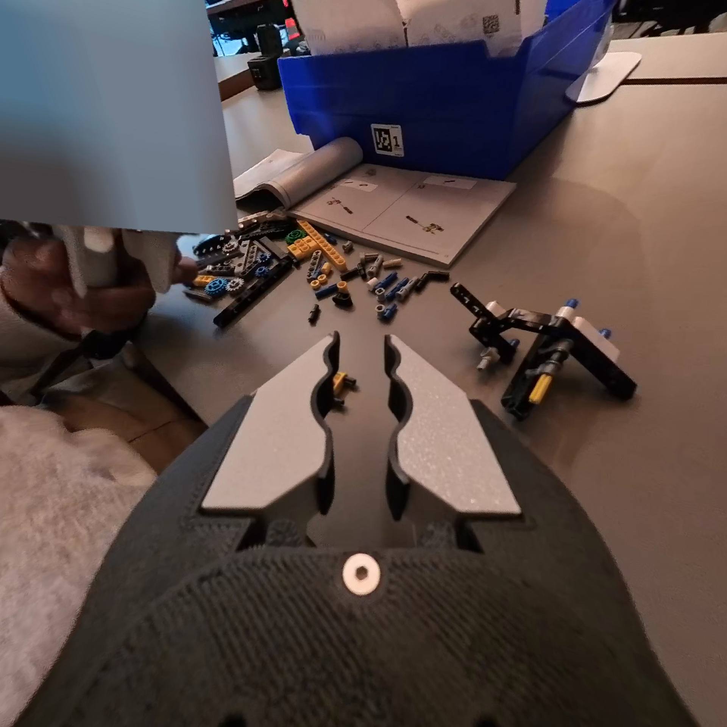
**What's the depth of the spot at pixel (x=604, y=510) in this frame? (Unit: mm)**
Around 133 millimetres.

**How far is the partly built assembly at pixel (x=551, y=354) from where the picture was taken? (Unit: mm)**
Around 155 millimetres.

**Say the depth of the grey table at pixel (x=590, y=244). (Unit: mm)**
Around 227 millimetres.

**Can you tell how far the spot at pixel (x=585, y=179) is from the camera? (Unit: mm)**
Around 273 millimetres.

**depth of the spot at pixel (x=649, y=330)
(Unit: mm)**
Around 177 millimetres.

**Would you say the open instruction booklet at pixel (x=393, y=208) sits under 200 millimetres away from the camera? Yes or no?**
No.

